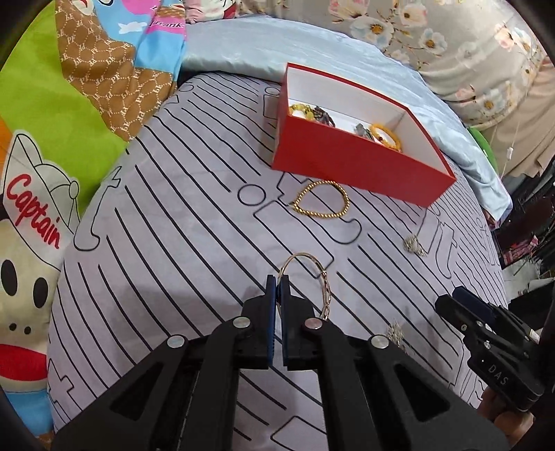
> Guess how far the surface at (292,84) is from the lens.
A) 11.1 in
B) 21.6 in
A) 11.1 in
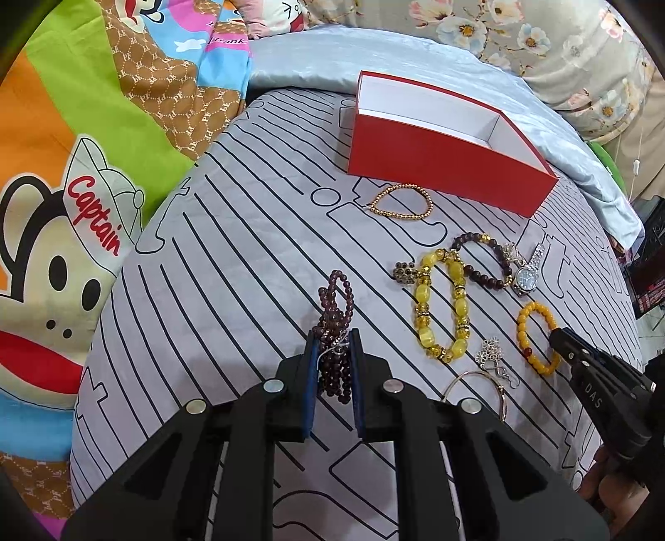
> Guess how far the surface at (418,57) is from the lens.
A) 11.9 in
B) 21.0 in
B) 21.0 in
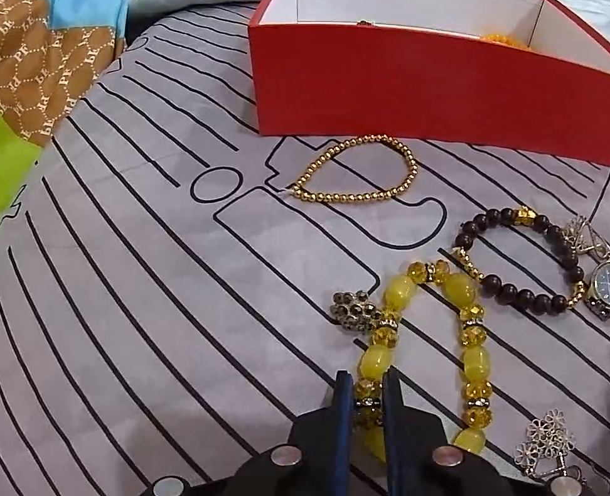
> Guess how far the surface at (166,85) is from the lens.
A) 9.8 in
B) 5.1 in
A) 9.8 in
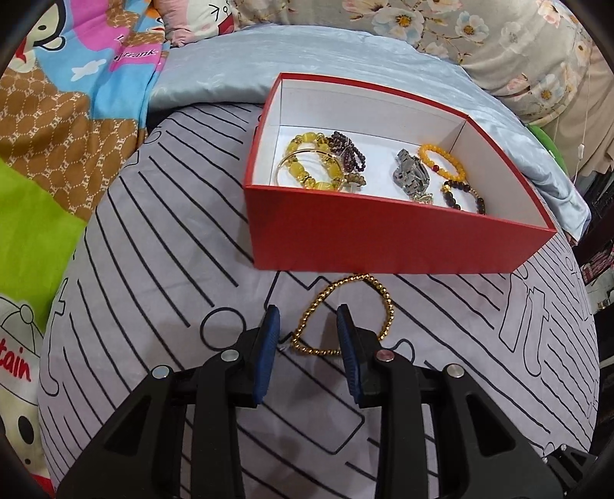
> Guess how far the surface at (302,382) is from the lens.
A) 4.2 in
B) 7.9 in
A) 4.2 in
